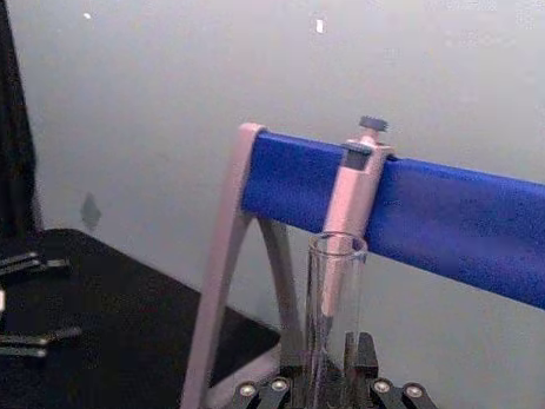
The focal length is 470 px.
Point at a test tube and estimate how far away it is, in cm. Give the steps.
Location: (327, 396)
Opposite edges: (306, 333), (356, 338)
Span in pixels = √((356 − 306)² + (338 − 333)²) = 50 px
True span ≈ 1.5 cm
Distance from the camera = focal length × true span / span in pixels = 470 × 1.5 / 50 = 14.1 cm
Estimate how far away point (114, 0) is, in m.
0.649
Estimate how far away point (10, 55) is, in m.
0.858
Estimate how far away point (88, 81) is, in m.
0.738
